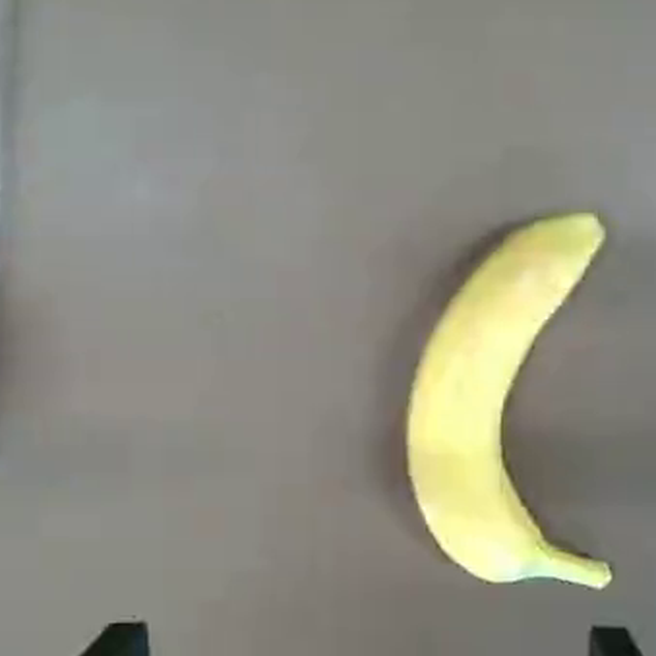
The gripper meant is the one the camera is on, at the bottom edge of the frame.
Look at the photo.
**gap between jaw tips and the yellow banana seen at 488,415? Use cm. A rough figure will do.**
17 centimeters

